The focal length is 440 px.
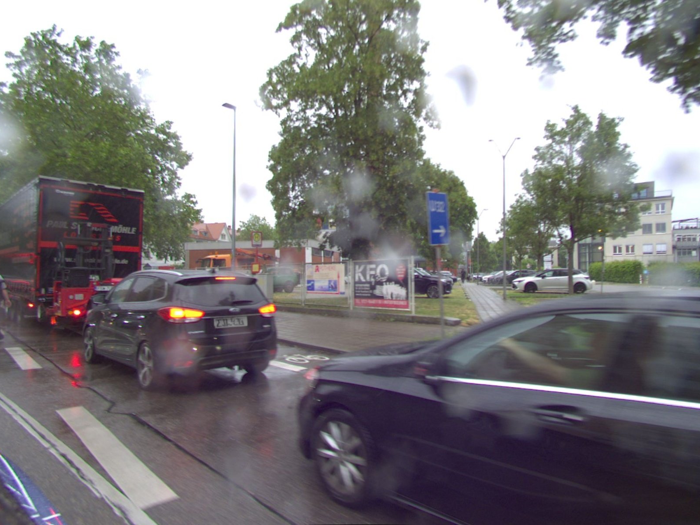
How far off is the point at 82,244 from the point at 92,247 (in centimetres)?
39

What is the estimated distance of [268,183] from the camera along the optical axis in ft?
55.2

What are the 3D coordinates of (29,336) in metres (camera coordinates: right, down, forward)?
(-8.02, 1.80, 11.16)

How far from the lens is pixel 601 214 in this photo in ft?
67.4

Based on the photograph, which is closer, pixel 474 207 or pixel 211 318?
pixel 211 318

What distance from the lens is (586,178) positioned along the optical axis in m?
18.7

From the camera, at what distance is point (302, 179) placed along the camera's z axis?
1684 centimetres

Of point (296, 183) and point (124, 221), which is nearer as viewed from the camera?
point (124, 221)

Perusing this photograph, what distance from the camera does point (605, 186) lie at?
19335mm

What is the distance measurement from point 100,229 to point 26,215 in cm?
165

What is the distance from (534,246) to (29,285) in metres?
28.2

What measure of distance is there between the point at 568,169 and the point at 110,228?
18963mm

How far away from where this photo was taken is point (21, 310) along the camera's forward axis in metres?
13.1

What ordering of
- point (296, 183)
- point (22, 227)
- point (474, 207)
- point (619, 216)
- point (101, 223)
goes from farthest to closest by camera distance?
1. point (474, 207)
2. point (619, 216)
3. point (296, 183)
4. point (101, 223)
5. point (22, 227)

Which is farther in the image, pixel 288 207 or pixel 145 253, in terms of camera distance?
pixel 288 207

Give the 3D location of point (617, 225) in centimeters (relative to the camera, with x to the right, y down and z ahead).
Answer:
(1196, -159, 1918)

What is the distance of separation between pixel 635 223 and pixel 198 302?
850 inches

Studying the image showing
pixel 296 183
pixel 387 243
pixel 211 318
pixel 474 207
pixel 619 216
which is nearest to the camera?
pixel 211 318

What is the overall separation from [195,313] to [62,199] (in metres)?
8.53

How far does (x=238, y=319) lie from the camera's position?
6005 mm

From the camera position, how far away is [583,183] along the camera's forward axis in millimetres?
18880

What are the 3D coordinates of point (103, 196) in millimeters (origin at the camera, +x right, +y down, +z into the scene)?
(-6979, -1823, 12591)

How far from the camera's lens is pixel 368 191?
50.2ft
